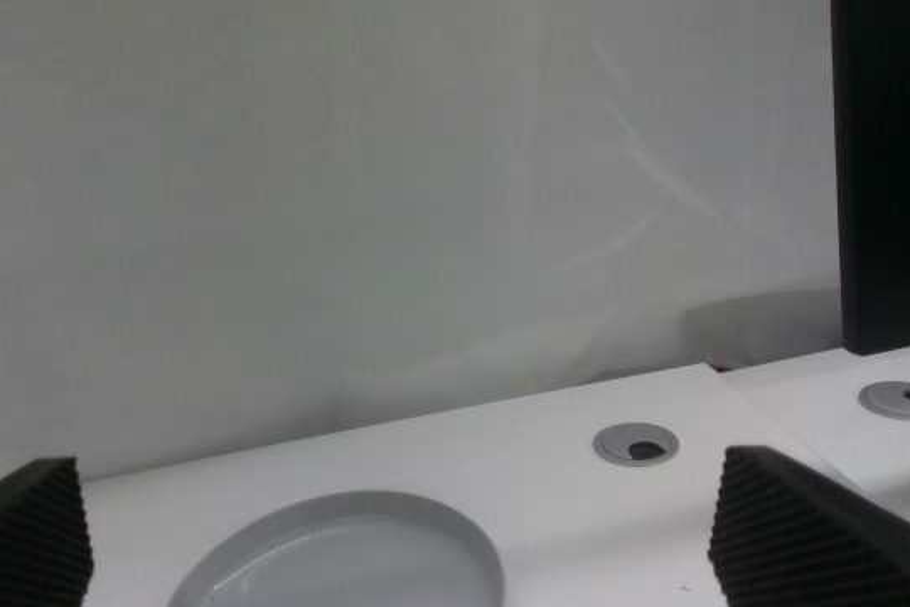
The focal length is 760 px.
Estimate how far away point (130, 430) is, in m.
0.616
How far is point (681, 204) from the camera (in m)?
0.638
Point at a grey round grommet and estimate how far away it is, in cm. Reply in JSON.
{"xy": [636, 445], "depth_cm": 53.7}
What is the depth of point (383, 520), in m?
0.493
